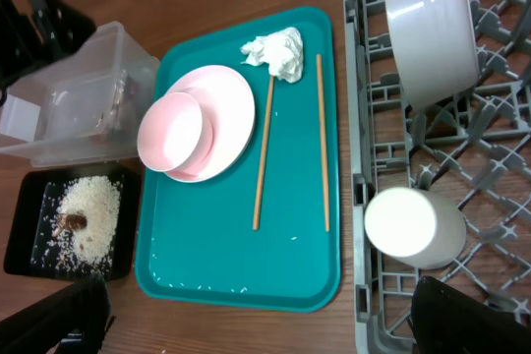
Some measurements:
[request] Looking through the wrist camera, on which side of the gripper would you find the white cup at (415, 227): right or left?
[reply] right
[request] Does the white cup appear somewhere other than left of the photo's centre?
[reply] yes
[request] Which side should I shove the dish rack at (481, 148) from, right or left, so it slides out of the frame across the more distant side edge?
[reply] right
